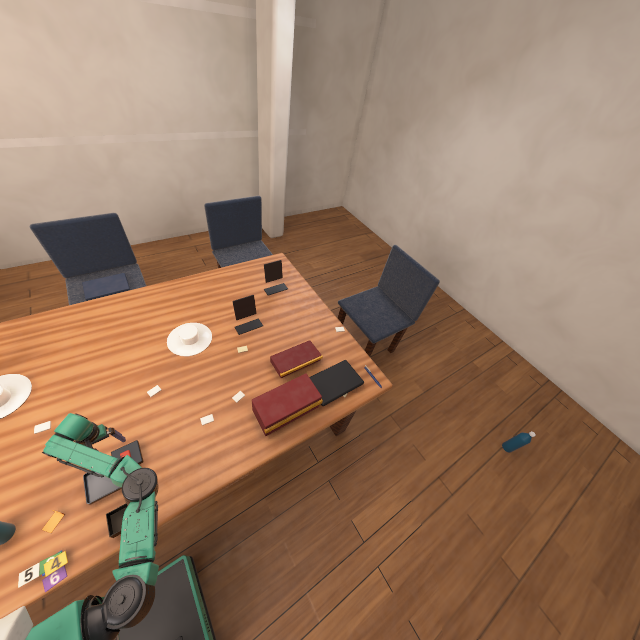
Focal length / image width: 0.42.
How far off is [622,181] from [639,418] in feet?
6.035

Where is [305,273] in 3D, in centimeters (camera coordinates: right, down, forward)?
(-16.8, -53.7, 331.5)

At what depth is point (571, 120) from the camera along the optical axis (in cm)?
207.1

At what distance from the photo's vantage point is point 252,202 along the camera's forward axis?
8.227ft

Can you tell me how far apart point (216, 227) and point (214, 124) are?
120.8 cm

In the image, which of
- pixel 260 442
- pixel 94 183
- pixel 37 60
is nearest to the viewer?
pixel 260 442

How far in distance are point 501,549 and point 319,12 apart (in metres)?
4.565

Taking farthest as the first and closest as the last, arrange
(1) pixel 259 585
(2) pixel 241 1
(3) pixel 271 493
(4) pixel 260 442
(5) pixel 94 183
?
(5) pixel 94 183 → (2) pixel 241 1 → (3) pixel 271 493 → (1) pixel 259 585 → (4) pixel 260 442

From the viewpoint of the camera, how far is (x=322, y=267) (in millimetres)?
3433

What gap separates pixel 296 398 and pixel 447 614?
4.918 feet

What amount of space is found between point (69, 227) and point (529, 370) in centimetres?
402.7

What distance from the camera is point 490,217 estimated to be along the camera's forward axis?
2.747 meters

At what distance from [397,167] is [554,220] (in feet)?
5.877

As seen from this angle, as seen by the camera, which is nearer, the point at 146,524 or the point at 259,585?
the point at 146,524

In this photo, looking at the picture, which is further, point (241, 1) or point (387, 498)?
point (241, 1)

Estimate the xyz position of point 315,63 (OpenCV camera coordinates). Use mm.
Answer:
(-46, -2649, 2962)

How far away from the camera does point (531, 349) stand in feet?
9.285

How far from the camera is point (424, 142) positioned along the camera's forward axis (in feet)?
10.020

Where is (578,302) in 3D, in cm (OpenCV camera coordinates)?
(215.3, -14.6, 238.8)

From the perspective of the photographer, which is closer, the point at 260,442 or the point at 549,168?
the point at 260,442

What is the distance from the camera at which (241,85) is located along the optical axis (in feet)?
9.025

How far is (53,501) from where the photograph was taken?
1.078 meters

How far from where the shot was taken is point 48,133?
228.4 centimetres
